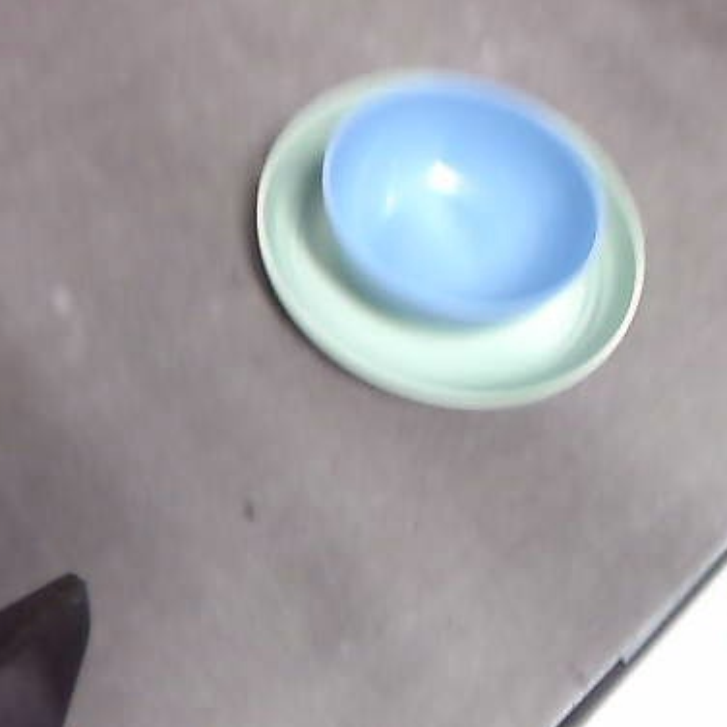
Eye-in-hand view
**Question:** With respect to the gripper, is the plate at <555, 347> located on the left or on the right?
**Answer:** right

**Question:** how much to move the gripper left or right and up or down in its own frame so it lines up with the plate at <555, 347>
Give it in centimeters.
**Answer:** right: 7.0, down: 6.8

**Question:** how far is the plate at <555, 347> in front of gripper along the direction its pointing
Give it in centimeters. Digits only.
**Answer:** 32.1

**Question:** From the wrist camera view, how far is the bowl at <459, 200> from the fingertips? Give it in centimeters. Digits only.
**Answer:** 37.5

